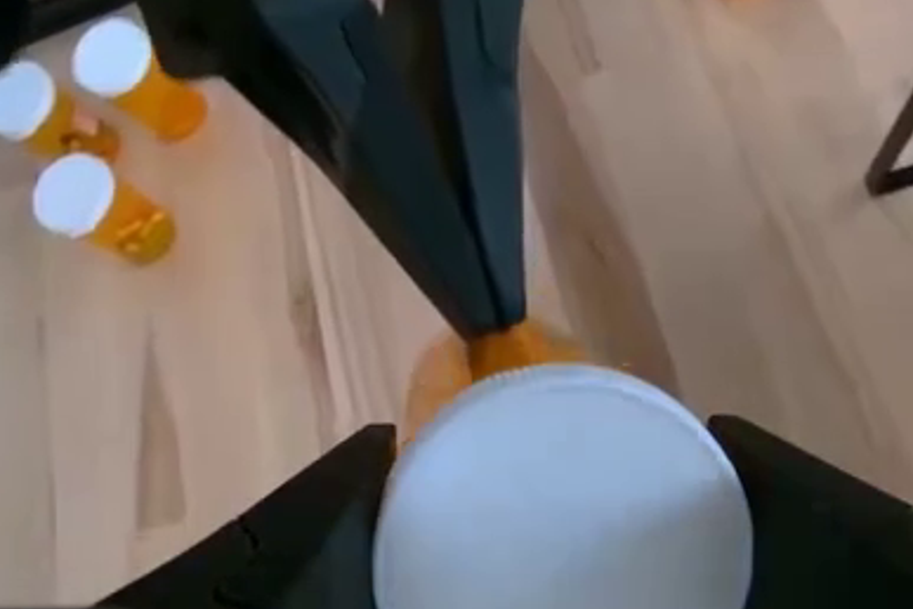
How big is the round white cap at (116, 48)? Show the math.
Actual size ≈ 4.4 cm
Opposite edges: (94, 93), (130, 21)
Size in the image = √((130 - 94)² + (93 - 21)²) = 80 px
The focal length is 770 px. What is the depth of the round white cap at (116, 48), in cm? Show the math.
Depth = focal length × actual size / size in the image = 770 × 4.4 / 80 = 42.4 cm
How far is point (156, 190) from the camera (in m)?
0.469
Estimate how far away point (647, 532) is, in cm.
8.7
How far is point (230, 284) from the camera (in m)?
0.440
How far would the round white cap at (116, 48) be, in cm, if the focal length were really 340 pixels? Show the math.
Depth = focal length × actual size / size in the image = 340 × 4.4 / 80 = 18.7 cm
